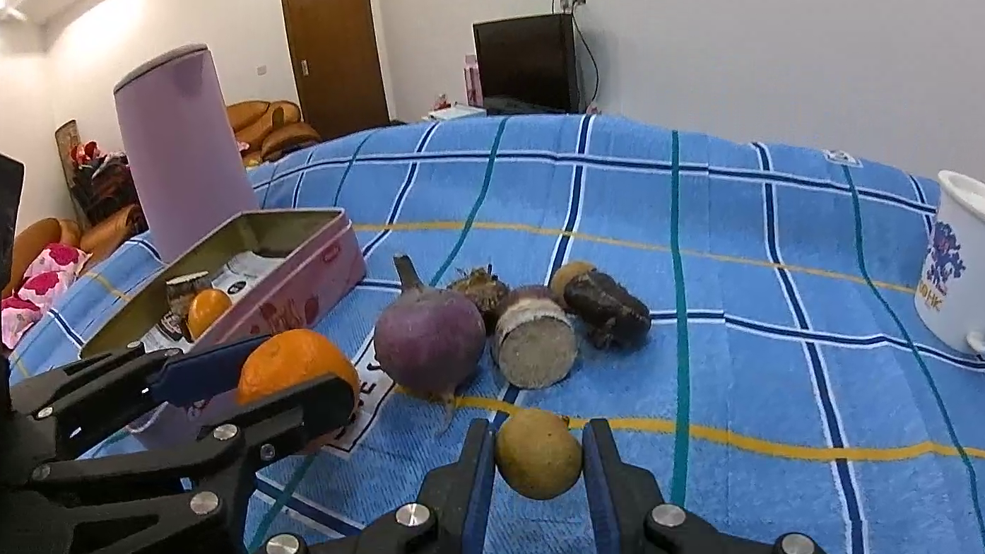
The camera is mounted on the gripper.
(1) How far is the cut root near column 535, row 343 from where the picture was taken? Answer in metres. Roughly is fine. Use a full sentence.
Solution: Seen from the camera, the cut root near column 535, row 343 lies at a depth of 0.19 m.
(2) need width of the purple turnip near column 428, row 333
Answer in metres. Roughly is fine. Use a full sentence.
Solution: To grasp the purple turnip near column 428, row 333, the gripper must open about 0.05 m.
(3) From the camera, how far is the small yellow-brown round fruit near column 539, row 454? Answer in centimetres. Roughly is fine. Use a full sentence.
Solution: Along the camera's viewing axis, the small yellow-brown round fruit near column 539, row 454 is 11 cm out.
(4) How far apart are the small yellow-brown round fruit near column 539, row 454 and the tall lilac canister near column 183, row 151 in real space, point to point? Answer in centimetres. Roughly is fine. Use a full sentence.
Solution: From the small yellow-brown round fruit near column 539, row 454 to the tall lilac canister near column 183, row 151 it is 44 cm.
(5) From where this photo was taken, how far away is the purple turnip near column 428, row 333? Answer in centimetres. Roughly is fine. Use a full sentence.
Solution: The depth of the purple turnip near column 428, row 333 is 18 cm.
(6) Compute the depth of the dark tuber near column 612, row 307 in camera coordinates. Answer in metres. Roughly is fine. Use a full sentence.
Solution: The dark tuber near column 612, row 307 has a depth from the camera of 0.20 m.
